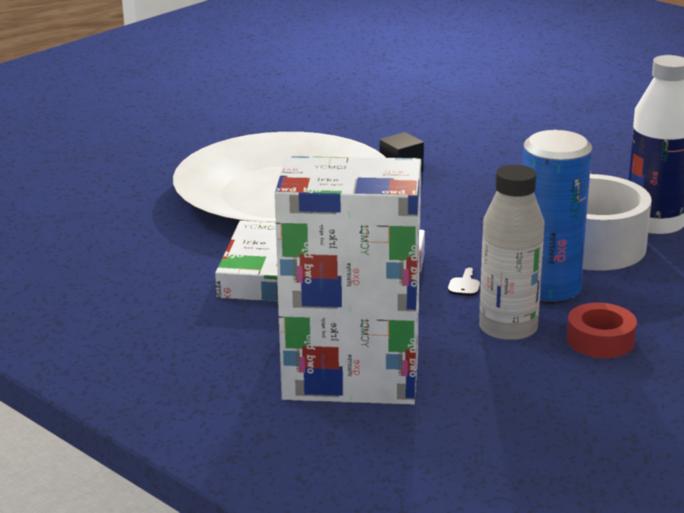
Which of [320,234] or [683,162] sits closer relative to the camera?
[320,234]

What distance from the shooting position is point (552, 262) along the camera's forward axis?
43.25 inches

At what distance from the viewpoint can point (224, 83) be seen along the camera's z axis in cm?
158.6

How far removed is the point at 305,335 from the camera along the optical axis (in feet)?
3.19

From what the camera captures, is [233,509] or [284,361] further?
[284,361]

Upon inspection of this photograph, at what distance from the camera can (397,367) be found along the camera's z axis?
38.48 inches

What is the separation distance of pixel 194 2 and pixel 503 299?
1.82 m

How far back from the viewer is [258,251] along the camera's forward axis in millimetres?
1155

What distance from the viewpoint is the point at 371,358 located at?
3.202 feet

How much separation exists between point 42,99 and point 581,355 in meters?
0.76

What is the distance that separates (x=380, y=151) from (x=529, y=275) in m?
0.35

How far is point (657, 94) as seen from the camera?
118.5 cm

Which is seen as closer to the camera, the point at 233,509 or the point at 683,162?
the point at 233,509

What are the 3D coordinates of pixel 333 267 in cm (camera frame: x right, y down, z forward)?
(-0.6, 0.8, 94.5)

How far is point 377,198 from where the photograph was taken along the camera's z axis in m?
0.92

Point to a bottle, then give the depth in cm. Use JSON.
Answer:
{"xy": [661, 144], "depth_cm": 119.3}

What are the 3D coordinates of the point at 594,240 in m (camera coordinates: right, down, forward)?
(0.213, -0.014, 1.159)

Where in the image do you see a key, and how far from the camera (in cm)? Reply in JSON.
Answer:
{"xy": [464, 285], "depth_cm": 114.3}

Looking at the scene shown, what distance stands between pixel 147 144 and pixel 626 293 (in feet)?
1.79
